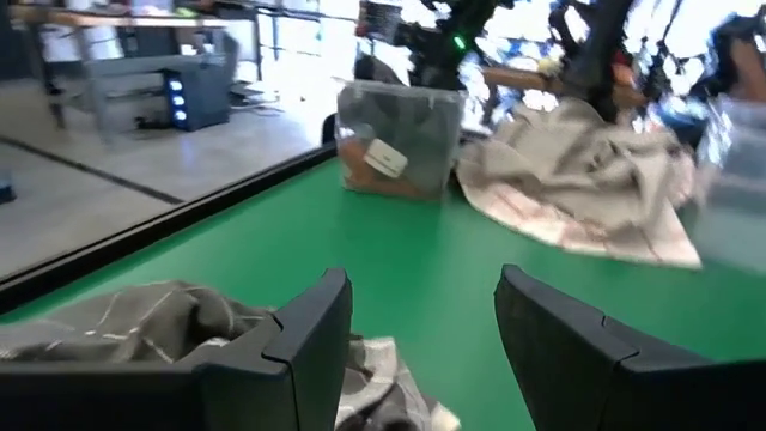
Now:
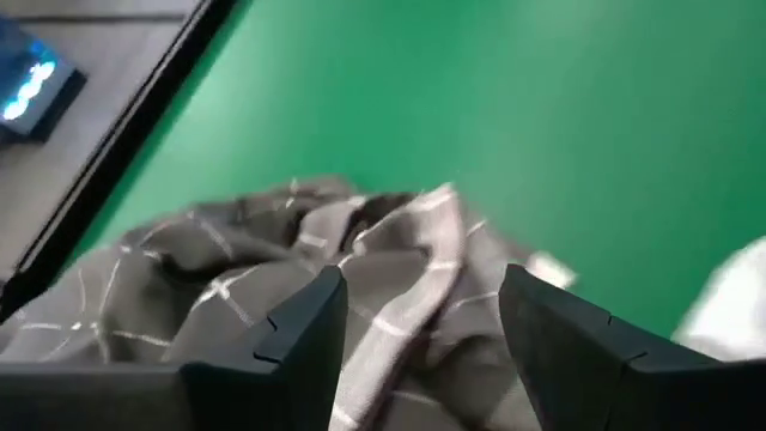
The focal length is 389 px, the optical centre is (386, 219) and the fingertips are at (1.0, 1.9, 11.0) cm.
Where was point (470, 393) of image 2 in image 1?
out of view
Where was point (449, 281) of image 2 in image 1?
[385, 389]
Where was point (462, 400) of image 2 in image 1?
out of view
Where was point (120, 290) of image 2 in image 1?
[165, 311]
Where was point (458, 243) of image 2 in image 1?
[394, 370]
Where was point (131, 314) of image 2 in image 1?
[161, 330]
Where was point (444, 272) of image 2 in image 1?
[382, 384]
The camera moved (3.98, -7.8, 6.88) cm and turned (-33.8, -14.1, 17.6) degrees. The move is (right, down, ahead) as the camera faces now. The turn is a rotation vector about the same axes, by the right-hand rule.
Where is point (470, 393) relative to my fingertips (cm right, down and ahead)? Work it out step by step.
Match in image 1: out of view, so can't triangulate
Estimated depth ≈ 14.9 cm
Right of the camera = (x - centre x) × depth / focal length = (470 - 386) × 14.9 / 389 = 3.2 cm
Down from the camera = (y - centre y) × depth / focal length = (393 - 219) × 14.9 / 389 = 6.7 cm
Offset = (right, down, depth) - fingertips = (3.2, 6.7, 14.9) - (1.0, 1.9, 11.0) = (2.2, 4.8, 3.9) cm
If I closed now, would that point be between the fingertips? no
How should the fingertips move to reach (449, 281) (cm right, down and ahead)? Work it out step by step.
Match in image 1: (385, 389)
Lens distortion: small
Without the rotation = (385, 389) rotated by (33.8, 14.1, -17.6) degrees = (496, 131)
Disparity in y = 131 - 281 = -150 px
Pixels from centre = 131 - 219 = -88 px
Depth = (focal length × move down - pixels from centre × move ahead) / disparity = (389 × (-7.8) - (-88) × 6.88) / (-150) = (-3034.2 - (-605.44)) / (-150) = -2428.76 / (-150) = 16.2 cm
Right of the camera = (x - centre x) × depth / focal length = (449 - 386) × 16.2 / 389 = 2.6 cm
Down from the camera = (y - centre y) × depth / focal length = (281 - 219) × 16.2 / 389 = 2.6 cm
Offset = (right, down, depth) - fingertips = (2.6, 2.6, 16.2) - (1.0, 1.9, 11.0) = (1.6, 0.7, 5.2) cm
If I closed now, would that point be between the fingertips? no
